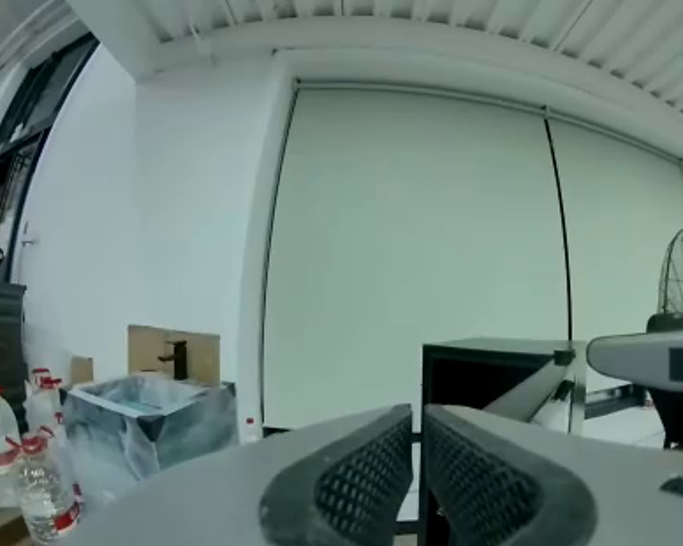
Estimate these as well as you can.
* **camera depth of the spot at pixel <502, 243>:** 1318 millimetres
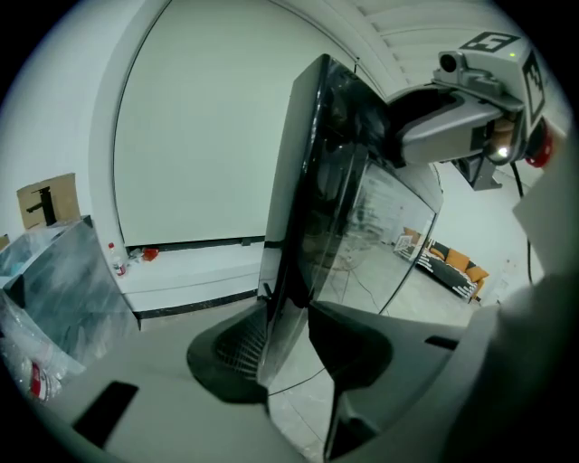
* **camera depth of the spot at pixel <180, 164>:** 629 millimetres
